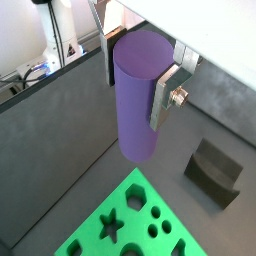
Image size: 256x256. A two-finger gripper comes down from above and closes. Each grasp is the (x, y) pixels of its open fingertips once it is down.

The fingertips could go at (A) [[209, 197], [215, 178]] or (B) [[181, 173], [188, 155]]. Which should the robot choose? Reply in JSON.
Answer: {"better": "A", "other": "off_balance"}

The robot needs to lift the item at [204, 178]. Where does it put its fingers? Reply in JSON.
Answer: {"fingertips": [[211, 199], [217, 178]]}

